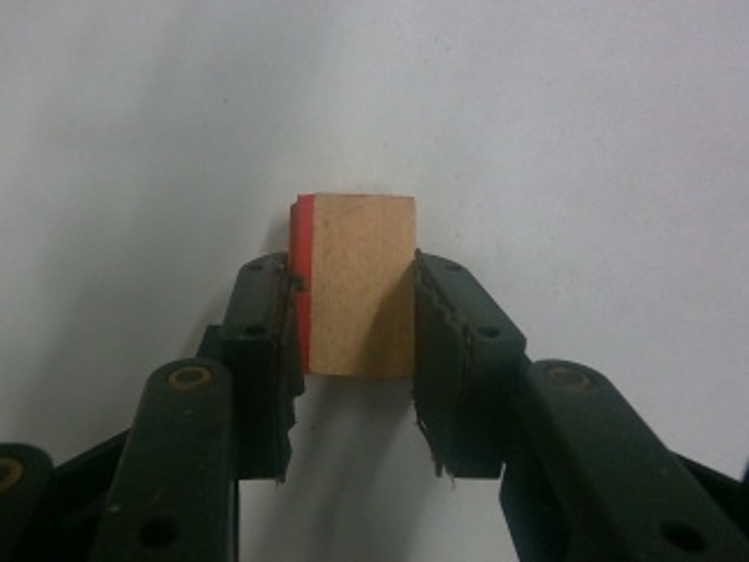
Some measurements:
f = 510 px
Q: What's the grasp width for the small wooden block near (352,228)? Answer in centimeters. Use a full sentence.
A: The small wooden block near (352,228) has a width of 1.8 cm.
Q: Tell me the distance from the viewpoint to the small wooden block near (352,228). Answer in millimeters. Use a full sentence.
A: The camera is separated from the small wooden block near (352,228) by 87 mm.
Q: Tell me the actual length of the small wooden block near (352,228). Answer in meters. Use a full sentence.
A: Lengthwise, the small wooden block near (352,228) comes in at around 0.031 m.
